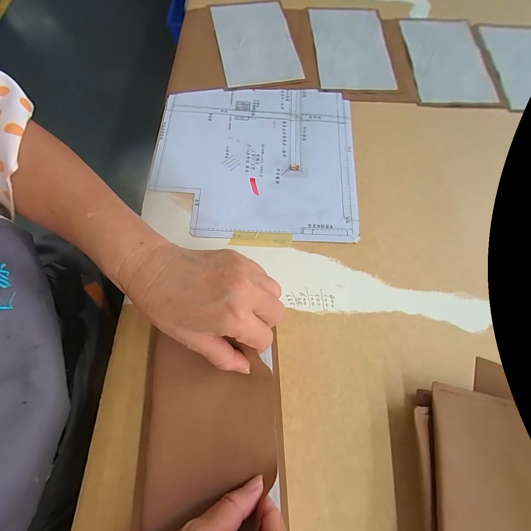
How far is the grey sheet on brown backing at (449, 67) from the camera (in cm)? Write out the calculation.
Opposite edges: (399, 21), (499, 103)
True size: about 19.6 cm
Size in the image = sqrt((499 - 399)^2 + (103 - 21)^2) = 129 px
Focal length: about 270 px
Depth = focal length * true size / size in the image = 270 * 19.6 / 129 = 41.0 cm
